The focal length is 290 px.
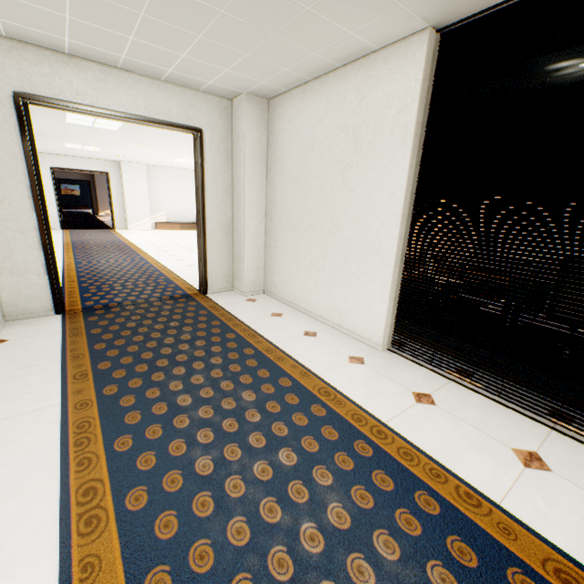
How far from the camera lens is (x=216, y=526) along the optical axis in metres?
1.41

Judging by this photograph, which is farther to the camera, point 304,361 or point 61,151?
point 61,151

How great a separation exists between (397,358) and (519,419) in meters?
1.11

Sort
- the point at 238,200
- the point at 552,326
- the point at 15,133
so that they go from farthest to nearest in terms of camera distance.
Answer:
the point at 238,200 > the point at 15,133 > the point at 552,326

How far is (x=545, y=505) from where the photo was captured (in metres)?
1.62

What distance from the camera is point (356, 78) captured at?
3.08 meters

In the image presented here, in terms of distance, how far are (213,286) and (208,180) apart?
170 centimetres

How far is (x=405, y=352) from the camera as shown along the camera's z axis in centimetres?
323

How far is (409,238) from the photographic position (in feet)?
9.89

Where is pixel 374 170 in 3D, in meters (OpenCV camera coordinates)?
(0.86, -1.27, 3.05)

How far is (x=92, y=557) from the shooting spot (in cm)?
127

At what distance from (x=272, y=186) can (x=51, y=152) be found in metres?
12.0

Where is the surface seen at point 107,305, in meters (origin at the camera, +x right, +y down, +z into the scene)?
(-2.65, 0.19, 4.19)

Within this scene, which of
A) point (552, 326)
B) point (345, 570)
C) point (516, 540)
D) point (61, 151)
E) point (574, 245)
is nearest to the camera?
point (345, 570)

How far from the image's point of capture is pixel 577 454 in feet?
6.48

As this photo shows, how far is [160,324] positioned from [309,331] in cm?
188

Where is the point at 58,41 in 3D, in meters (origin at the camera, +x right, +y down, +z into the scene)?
(-2.39, -2.57, 2.99)

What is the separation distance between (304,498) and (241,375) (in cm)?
126

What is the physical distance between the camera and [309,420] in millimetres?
2150

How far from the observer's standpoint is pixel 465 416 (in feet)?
7.52

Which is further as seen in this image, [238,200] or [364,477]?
[238,200]

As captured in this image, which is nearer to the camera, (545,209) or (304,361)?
(545,209)

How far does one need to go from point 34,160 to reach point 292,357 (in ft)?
12.2
